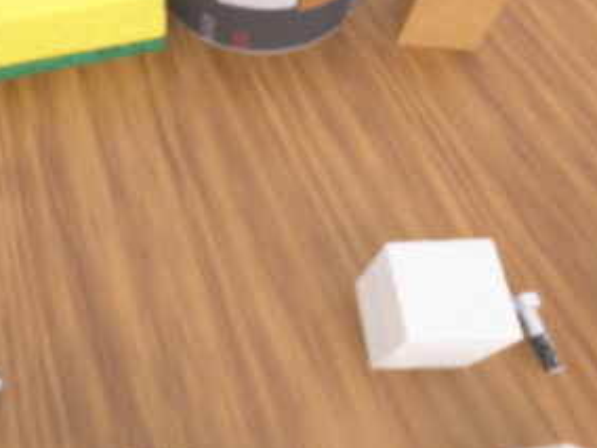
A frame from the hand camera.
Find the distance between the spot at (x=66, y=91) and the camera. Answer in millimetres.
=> 201 mm
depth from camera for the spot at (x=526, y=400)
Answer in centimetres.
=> 17.2 cm
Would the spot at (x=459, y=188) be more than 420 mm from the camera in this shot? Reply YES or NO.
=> NO
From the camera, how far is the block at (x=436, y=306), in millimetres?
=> 149 mm
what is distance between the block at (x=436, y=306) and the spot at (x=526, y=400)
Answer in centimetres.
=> 5.0 cm
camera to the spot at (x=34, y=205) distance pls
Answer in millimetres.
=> 171 mm
